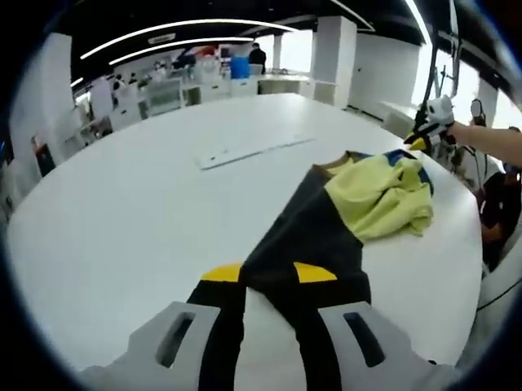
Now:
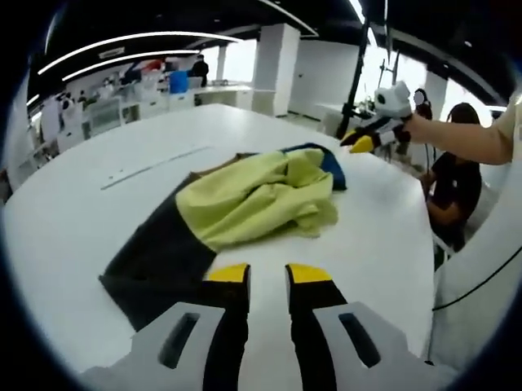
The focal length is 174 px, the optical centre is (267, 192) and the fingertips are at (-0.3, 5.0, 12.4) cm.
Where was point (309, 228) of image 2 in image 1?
[416, 228]
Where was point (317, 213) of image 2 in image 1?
[427, 217]
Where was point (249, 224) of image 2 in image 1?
[385, 221]
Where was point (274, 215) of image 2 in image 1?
[402, 216]
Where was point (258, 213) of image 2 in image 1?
[390, 212]
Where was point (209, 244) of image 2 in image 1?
[359, 237]
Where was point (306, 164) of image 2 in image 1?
[414, 173]
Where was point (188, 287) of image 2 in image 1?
[352, 277]
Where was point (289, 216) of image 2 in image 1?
[410, 217]
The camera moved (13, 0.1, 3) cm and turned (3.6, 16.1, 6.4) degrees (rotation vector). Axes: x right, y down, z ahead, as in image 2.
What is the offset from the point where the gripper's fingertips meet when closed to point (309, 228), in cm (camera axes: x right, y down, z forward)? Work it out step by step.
In image 1: (416, 228)
Lens distortion: too large to triangulate
Depth by eye ≈ 22.6 cm
Right of the camera ≈ 5.7 cm
Down from the camera ≈ 4.9 cm
From the fingertips = (right, down, depth) − fingertips = (5.7, 4.9, 22.6) − (-0.3, 5.0, 12.4) = (6.0, -0.1, 10.2) cm
Between the fingers? no
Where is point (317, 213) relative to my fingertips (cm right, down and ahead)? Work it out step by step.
In image 1: (427, 217)
Lens distortion: too large to triangulate
Depth by eye ≈ 21.6 cm
Right of the camera ≈ 6.4 cm
Down from the camera ≈ 2.7 cm
From the fingertips = (right, down, depth) − fingertips = (6.4, 2.7, 21.6) − (-0.3, 5.0, 12.4) = (6.7, -2.3, 9.2) cm
Between the fingers? no
